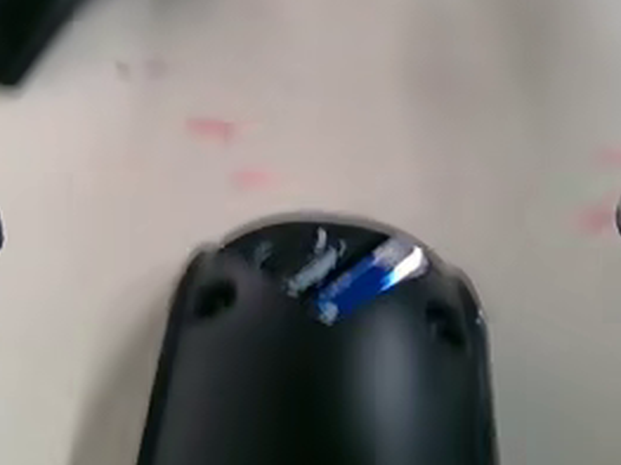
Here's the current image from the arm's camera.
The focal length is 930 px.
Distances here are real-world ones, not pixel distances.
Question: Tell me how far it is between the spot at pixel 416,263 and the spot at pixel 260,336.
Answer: They're about 1.4 in apart.

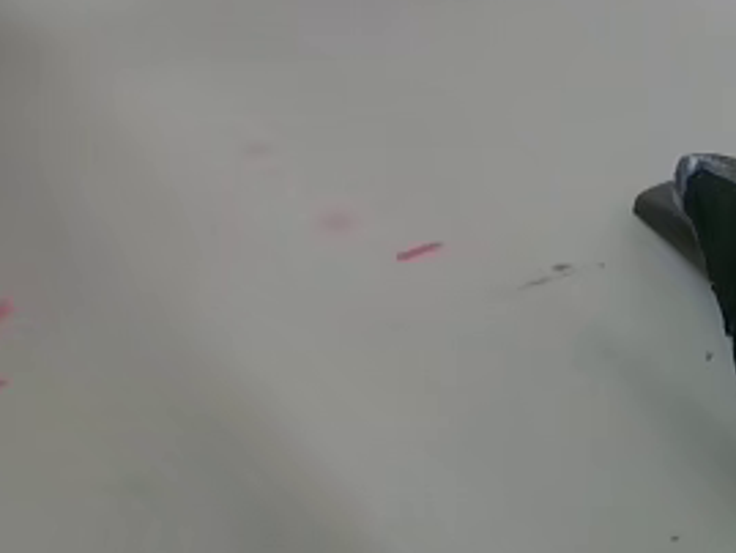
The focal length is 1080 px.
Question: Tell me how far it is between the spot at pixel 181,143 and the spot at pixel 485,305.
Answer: They're about 3.9 in apart.

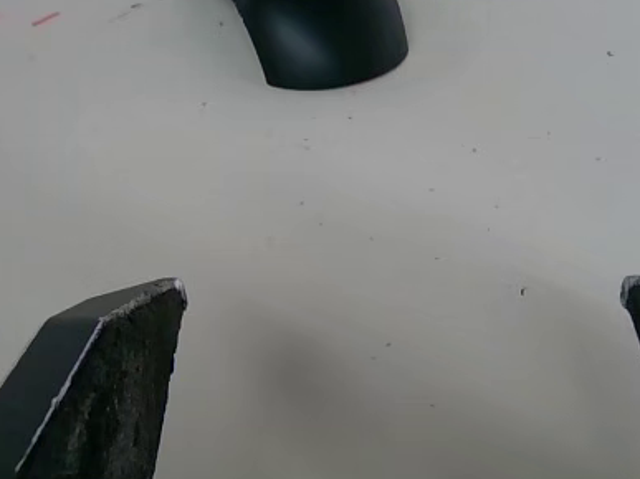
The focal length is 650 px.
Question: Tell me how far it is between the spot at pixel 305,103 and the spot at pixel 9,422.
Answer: They're about 6.4 in apart.

